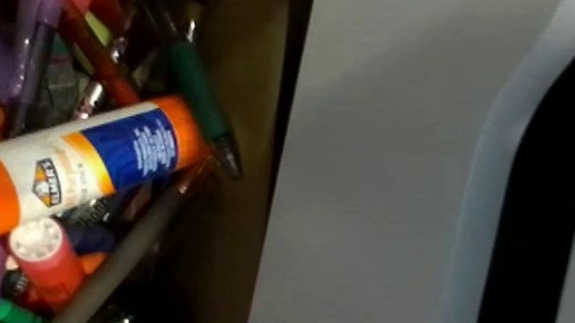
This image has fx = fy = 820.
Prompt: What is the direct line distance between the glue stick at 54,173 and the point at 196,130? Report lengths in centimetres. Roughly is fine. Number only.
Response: 6

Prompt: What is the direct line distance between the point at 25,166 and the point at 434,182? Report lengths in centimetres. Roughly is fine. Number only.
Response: 13

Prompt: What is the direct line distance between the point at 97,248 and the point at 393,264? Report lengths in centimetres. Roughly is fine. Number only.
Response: 13

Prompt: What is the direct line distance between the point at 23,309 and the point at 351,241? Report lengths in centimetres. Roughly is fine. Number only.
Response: 14

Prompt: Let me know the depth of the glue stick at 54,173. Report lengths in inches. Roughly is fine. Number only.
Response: 11

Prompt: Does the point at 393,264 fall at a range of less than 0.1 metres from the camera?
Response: Nope.

